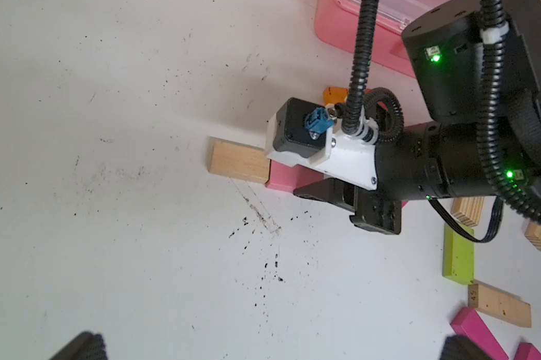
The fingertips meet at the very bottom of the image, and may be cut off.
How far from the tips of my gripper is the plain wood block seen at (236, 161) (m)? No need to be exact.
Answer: approx. 0.26 m
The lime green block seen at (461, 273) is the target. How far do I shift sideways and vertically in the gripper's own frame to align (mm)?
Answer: right 206 mm, down 195 mm
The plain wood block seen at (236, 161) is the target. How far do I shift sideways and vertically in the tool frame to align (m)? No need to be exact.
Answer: left 0.04 m, down 0.07 m
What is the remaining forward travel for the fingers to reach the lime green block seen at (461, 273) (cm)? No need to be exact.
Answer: approx. 22 cm
